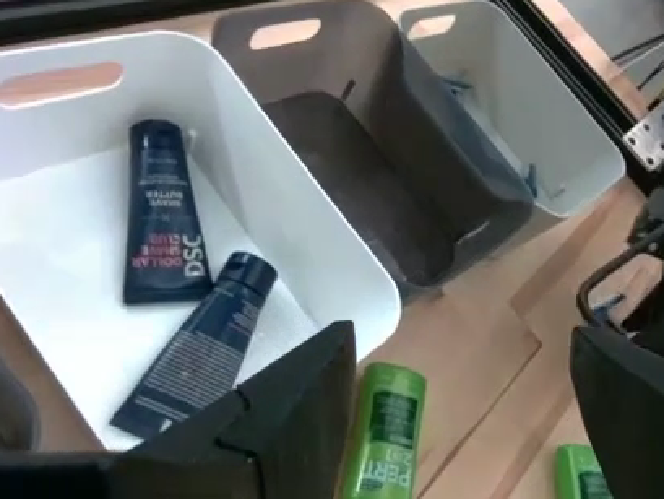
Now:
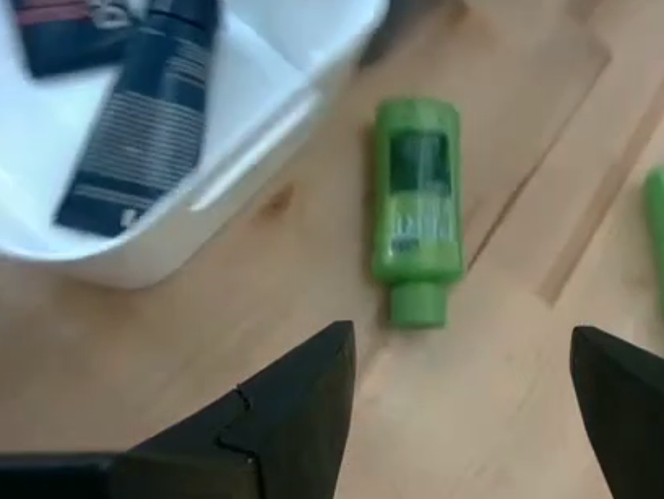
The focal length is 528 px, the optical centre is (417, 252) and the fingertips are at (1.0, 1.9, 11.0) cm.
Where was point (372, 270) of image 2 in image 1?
out of view
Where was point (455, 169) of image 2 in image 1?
[418, 427]
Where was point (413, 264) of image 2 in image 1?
out of view
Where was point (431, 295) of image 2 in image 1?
out of view
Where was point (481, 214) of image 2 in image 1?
[429, 461]
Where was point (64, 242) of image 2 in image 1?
[114, 437]
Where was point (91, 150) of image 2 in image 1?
[154, 370]
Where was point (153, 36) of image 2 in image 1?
[224, 295]
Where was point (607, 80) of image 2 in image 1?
[537, 362]
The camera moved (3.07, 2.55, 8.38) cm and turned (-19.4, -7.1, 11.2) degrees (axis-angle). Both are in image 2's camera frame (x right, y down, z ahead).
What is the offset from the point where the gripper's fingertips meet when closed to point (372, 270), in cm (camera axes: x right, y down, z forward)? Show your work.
Same point in image 1: out of view, so can't triangulate
Depth by eye ~ 21.7 cm
Right of the camera = (x - centre x) * depth / focal length = (372 - 417) * 21.7 / 528 = -1.8 cm
Down from the camera = (y - centre y) * depth / focal length = (270 - 252) * 21.7 / 528 = 0.7 cm
From the fingertips = (right, down, depth) - fingertips = (-1.8, 0.7, 21.7) - (1.0, 1.9, 11.0) = (-2.8, -1.2, 10.7) cm
Between the fingers? no
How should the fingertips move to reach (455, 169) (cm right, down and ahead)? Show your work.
Same point in image 1: (418, 427)
Lens distortion: small
Without the rotation = (418, 427) rotated by (19.4, 7.1, -11.2) degrees = (498, 234)
Parallax in y = 234 - 169 = 65 px
Pixels from centre = 234 - 252 = -18 px
Depth = (focal length * move down - pixels from centre * move ahead) / parallax = (528 * 2.55 - (-18) * 8.38) / 65 = (1346.4 - (-150.84)) / 65 = 1497.24 / 65 = 23.0 cm
Right of the camera = (x - centre x) * depth / focal length = (455 - 417) * 23.0 / 528 = 1.7 cm
Down from the camera = (y - centre y) * depth / focal length = (169 - 252) * 23.0 / 528 = -3.6 cm
From the fingertips = (right, down, depth) - fingertips = (1.7, -3.6, 23.0) - (1.0, 1.9, 11.0) = (0.7, -5.5, 12.0) cm
Between the fingers? no
